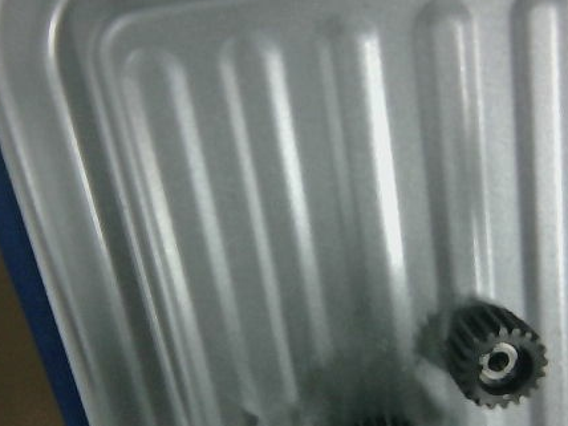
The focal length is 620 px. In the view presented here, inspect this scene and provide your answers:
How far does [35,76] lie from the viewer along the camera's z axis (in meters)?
0.13

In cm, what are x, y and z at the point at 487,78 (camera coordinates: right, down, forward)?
(4.3, -2.9, 13.1)

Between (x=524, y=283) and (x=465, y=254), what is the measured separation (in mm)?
17

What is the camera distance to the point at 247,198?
139 millimetres

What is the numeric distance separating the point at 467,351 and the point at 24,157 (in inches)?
4.09

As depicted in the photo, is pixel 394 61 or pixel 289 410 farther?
pixel 289 410

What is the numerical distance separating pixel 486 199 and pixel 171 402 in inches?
3.54

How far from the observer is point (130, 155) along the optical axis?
137 millimetres

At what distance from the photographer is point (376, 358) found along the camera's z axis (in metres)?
0.15

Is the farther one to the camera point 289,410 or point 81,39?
point 289,410

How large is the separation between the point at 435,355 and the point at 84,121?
0.10 meters

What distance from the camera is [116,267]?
0.14 m

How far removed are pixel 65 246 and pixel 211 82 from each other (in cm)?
4.7

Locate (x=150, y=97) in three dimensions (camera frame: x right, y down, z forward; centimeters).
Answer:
(-2.8, -2.4, 13.4)

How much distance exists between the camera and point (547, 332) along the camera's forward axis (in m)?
0.15

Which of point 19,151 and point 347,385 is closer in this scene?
point 19,151

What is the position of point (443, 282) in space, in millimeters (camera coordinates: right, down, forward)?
(38, 16, 143)

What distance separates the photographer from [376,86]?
0.13 metres

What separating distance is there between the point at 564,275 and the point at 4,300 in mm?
133

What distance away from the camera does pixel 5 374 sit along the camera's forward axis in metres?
0.15

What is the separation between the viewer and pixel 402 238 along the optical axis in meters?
0.14
